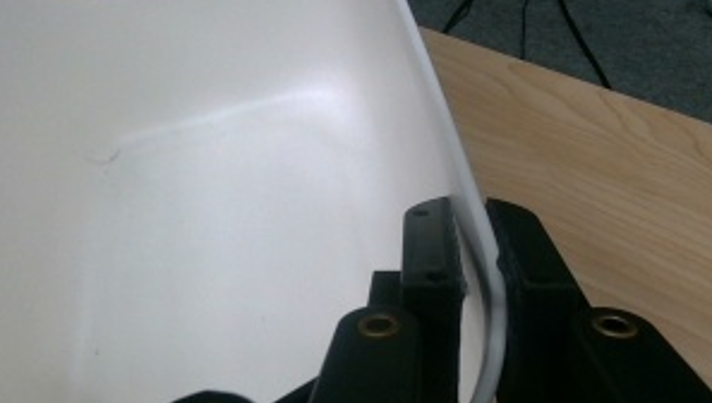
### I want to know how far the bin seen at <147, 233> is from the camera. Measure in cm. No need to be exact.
27 centimetres

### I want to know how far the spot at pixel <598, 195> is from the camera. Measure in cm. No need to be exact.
25 centimetres

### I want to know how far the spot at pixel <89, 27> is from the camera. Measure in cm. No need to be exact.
27 centimetres

